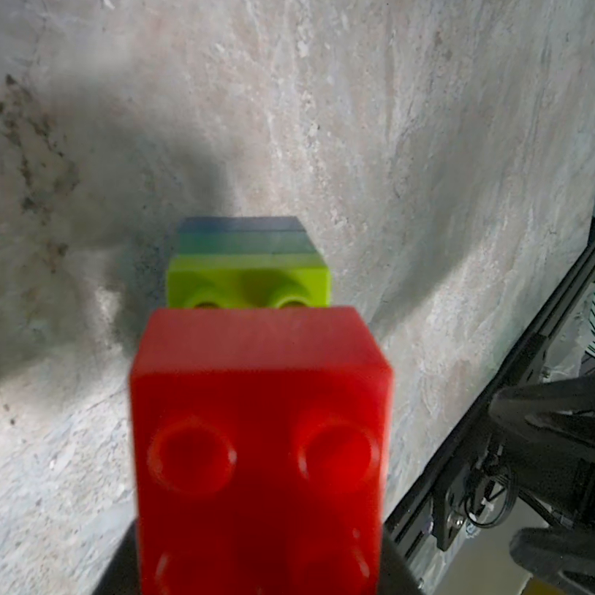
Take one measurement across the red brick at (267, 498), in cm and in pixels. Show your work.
Physical size ≈ 3.2 cm
Endpoints: (138, 498), (380, 498)
Size in the image = 380 - 138 = 242 px
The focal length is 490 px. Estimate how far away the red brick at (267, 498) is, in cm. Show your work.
Depth = focal length × physical size / size in the image = 490 × 3.2 / 242 = 6.5 cm
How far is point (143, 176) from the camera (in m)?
0.13
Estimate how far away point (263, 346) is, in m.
0.07
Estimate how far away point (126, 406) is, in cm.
14.0
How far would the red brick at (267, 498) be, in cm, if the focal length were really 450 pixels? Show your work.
Depth = focal length × physical size / size in the image = 450 × 3.2 / 242 = 6.0 cm
